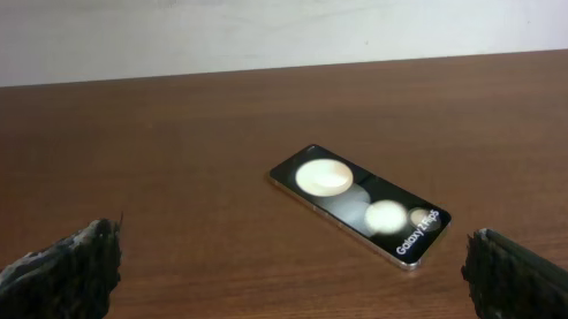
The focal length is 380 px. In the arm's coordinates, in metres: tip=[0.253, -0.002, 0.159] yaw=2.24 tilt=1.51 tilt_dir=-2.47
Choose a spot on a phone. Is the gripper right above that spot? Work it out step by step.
Phone: pixel (360, 203)
Spot straight below the gripper: below the picture
Error right in the picture ≈ 0.043 m
Error up in the picture ≈ 0.187 m
Picture right, in the arm's axes = (cos(yaw), sin(yaw)) = (cos(2.24), sin(2.24)) = (-0.620, 0.784)
Picture up, in the arm's axes = (-sin(yaw), cos(yaw)) = (-0.784, -0.620)
Move = error right × picture right + error up × picture up = 0.043 × (-0.620, 0.784) + 0.187 × (-0.784, -0.620) = (-0.173, -0.082) m
New position = tip + move = (0.253, -0.002) + (-0.173, -0.082) = (0.080, -0.084) m
Length of the move = √((-0.173)² + (-0.082)²) = 0.191 m
Lined up (within 0.02 m)? 0.191 ≥ 0.02, so no
